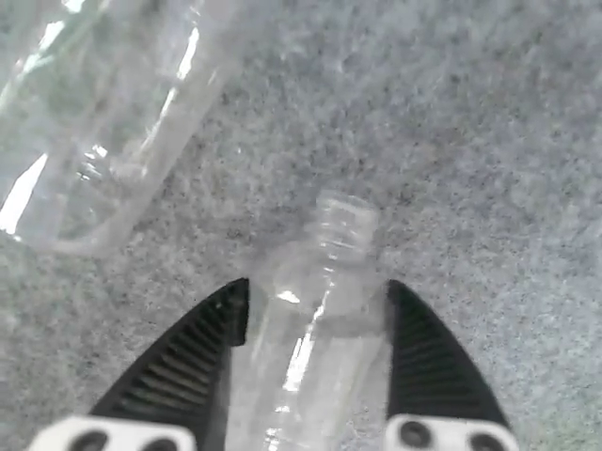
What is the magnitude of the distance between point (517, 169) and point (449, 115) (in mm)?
31

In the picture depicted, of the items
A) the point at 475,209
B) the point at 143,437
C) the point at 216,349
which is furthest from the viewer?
the point at 475,209

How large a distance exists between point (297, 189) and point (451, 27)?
0.214 ft

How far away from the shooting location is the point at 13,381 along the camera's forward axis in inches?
5.95

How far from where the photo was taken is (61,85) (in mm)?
120

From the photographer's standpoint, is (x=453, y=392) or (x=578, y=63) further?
(x=578, y=63)

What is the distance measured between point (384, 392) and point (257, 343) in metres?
0.051

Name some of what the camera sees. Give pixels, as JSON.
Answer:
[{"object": "clear open-necked bottle", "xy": [316, 353]}]

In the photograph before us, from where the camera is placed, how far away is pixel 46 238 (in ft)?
0.440

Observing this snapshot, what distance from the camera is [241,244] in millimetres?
141

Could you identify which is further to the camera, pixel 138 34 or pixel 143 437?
pixel 138 34

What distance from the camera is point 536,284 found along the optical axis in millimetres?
156

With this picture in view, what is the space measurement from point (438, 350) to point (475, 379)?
11 mm

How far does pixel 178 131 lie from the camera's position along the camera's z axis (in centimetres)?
12.6

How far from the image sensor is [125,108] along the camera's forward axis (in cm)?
12.3

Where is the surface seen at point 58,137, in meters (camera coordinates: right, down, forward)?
(-0.073, -0.026, 0.124)

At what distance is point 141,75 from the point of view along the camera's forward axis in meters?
0.120

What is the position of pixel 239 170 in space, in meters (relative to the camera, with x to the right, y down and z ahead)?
(-0.022, -0.017, 0.132)
